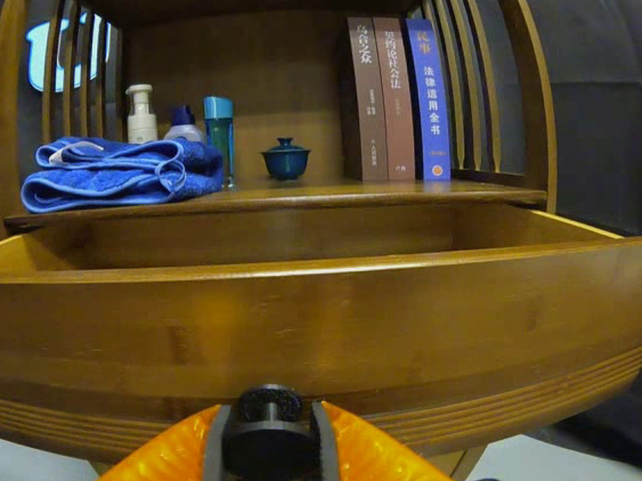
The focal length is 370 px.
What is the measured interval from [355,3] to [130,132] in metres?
0.474

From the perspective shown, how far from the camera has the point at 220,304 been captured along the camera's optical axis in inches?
5.24

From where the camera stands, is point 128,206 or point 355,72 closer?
point 128,206

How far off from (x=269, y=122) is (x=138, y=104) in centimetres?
22.6

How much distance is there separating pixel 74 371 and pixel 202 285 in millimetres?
84

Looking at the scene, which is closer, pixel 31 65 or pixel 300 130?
pixel 300 130

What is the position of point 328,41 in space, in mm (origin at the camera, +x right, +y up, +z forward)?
(26, 411, 585)

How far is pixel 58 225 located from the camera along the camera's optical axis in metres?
0.330

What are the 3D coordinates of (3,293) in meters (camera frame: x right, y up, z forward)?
(-0.141, -0.026, 0.121)

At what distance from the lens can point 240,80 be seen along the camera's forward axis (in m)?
0.583

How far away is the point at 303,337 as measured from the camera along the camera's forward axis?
0.140 m

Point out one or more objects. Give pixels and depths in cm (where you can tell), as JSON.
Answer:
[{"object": "drawer", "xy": [279, 257]}, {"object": "folded blue towel", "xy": [120, 173], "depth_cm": 29.2}, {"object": "black knob", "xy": [269, 420]}, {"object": "small dark lidded cup", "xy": [285, 161], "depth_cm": 51.7}]

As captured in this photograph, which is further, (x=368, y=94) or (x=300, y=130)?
(x=300, y=130)

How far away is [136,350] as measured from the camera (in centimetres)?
13.4

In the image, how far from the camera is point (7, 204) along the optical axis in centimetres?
26.5

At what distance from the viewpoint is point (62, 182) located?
0.914 ft

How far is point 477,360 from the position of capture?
153 millimetres

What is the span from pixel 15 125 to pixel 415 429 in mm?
455
